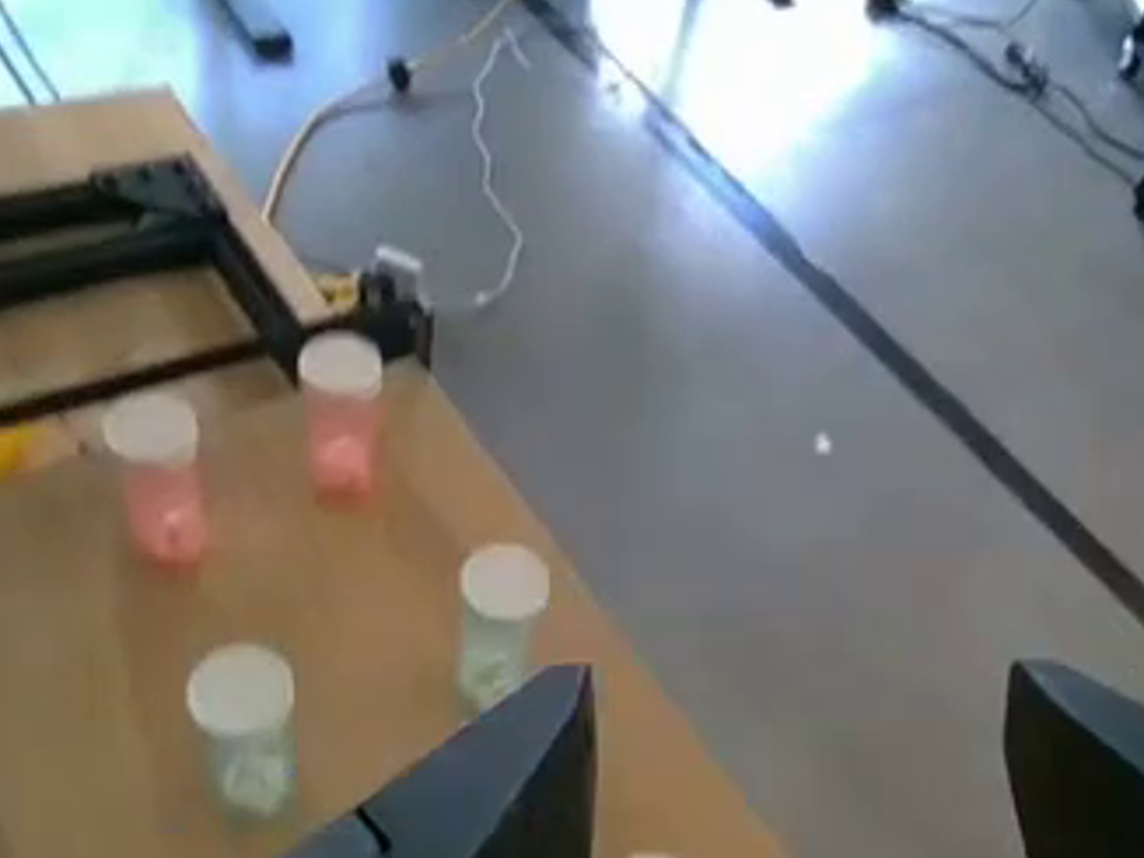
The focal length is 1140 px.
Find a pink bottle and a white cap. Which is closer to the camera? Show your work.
Pink bottle: pixel (148, 429), depth ~ 34.5 cm
White cap: pixel (243, 674), depth ~ 30.0 cm
Depths: 30.0 < 34.5
Closer: white cap
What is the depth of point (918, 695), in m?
1.691
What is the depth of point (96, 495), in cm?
39.7
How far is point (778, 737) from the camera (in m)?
1.591
